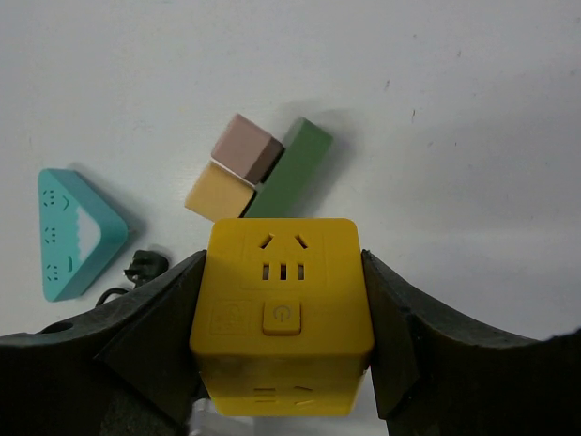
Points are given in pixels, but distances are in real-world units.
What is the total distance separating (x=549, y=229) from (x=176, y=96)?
1.221 feet

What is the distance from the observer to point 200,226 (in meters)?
0.388

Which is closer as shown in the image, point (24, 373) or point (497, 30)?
point (24, 373)

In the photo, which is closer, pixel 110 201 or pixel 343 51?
pixel 343 51

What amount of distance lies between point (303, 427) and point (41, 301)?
13.99 inches

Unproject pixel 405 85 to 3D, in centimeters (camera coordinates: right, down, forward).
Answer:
(10.0, -11.6, 31.9)

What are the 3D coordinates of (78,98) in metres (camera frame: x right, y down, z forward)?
(-0.254, -0.143, 0.440)

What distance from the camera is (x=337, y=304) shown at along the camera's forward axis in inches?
4.76

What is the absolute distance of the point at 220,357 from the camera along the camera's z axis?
0.111m

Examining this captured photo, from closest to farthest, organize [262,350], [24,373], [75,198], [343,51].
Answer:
[24,373] → [262,350] → [343,51] → [75,198]

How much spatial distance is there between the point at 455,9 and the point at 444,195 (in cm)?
15.7

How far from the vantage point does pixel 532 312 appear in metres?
0.289

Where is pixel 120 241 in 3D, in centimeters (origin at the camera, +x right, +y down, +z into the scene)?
(-17.8, 2.5, 38.8)

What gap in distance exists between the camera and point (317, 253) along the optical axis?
0.446ft

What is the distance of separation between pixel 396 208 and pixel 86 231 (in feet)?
1.005

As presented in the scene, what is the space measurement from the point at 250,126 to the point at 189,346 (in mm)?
196

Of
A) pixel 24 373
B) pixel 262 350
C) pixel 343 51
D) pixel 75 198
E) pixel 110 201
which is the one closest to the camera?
pixel 24 373

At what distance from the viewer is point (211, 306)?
121 millimetres

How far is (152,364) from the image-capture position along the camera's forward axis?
0.093 m

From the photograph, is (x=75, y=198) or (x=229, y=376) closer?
(x=229, y=376)

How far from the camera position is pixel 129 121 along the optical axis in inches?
16.38

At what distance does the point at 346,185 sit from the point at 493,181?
0.122 meters

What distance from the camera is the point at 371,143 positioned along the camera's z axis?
0.329 meters
